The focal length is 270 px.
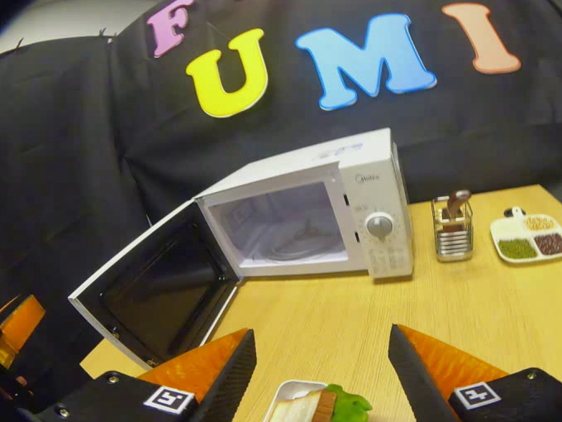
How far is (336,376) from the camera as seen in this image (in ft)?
0.909

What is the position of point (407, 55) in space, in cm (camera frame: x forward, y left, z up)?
(55.8, -32.6, 50.0)

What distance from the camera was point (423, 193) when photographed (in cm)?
69.2

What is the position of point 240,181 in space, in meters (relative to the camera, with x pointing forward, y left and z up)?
(0.515, 0.081, 0.065)

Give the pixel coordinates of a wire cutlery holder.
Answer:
(452, 228)

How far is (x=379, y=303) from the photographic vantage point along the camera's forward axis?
38.8 centimetres

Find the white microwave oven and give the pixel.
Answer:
(318, 208)

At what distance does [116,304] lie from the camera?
0.294 meters

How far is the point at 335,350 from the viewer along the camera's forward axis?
323 mm

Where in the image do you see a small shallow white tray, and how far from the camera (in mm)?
(288, 390), 262 mm

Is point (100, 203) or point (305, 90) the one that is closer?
point (305, 90)

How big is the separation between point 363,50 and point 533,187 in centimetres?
68.9

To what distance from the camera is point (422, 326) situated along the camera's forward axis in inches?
11.98

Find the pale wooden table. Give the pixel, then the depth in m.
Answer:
[516,315], 0.233 m

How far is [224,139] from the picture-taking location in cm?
86.2

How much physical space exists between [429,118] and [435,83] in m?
0.123

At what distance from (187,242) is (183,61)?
79.5 cm

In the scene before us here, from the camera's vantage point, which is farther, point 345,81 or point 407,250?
point 345,81

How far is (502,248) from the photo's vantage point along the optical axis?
36.3 cm

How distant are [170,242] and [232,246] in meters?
0.163

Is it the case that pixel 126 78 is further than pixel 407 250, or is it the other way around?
pixel 126 78
